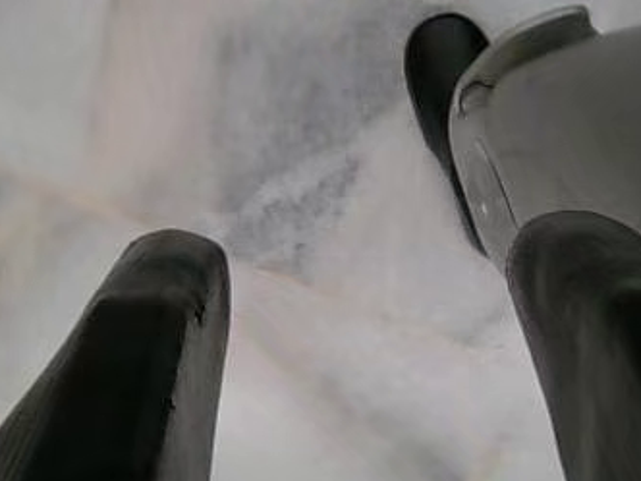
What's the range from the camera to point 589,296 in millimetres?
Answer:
78 mm
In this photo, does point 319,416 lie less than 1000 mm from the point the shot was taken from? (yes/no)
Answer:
yes
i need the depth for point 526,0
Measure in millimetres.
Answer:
584 mm
